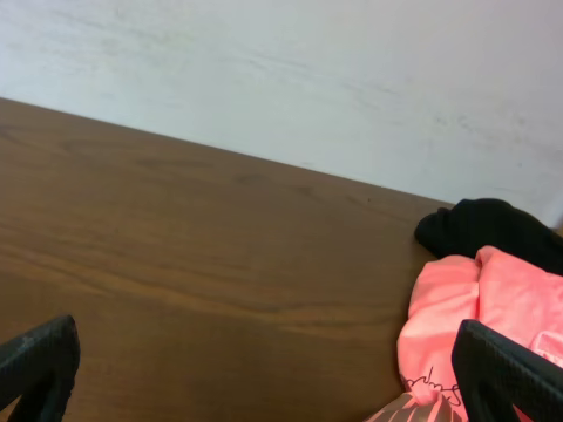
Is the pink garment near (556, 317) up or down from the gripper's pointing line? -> Down
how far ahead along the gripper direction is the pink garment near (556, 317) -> 16.4 cm
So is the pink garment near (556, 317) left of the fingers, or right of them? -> Right
